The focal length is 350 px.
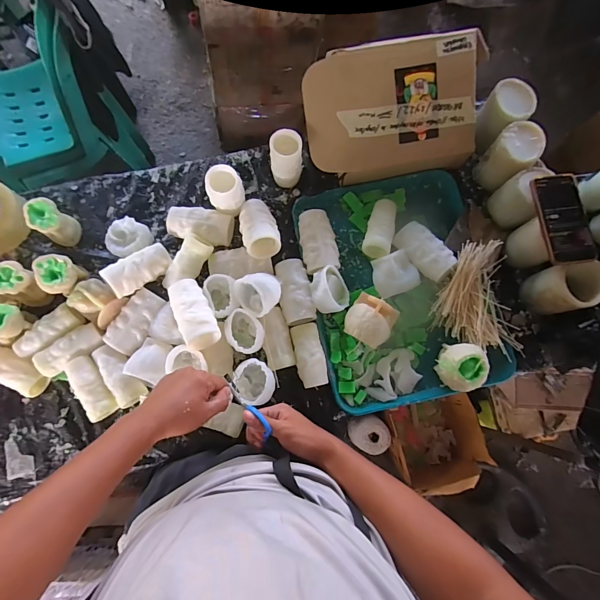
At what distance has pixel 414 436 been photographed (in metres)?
1.26

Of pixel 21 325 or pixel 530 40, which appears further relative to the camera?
pixel 530 40

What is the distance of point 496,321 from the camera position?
637 millimetres

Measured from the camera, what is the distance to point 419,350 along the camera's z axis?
658mm

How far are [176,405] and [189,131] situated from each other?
1381 mm

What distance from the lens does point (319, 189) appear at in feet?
2.41

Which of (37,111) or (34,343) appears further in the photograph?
(37,111)

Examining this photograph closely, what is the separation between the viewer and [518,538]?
1171 millimetres

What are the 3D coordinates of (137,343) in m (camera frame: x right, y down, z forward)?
(-0.290, 0.078, 0.628)

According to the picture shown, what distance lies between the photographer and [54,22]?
0.77 m

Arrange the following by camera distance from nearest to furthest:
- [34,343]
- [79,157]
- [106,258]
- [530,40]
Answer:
[34,343], [106,258], [79,157], [530,40]

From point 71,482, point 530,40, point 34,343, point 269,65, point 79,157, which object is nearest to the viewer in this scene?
point 71,482

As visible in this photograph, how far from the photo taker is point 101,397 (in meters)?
0.60

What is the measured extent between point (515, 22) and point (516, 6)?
56mm

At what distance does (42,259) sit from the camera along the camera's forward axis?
0.61 metres

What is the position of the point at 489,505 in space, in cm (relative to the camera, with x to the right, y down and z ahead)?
(64.5, 69.6, 119.1)

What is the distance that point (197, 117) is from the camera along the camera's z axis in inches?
59.00

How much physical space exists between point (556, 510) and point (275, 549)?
4.637 feet

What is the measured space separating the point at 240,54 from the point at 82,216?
2.422ft

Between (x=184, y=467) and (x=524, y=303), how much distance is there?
68.2 cm

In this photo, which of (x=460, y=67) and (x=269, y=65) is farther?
(x=269, y=65)

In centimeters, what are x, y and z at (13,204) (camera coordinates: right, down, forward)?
(-54.2, -18.1, 66.4)

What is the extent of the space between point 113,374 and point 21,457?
223 millimetres
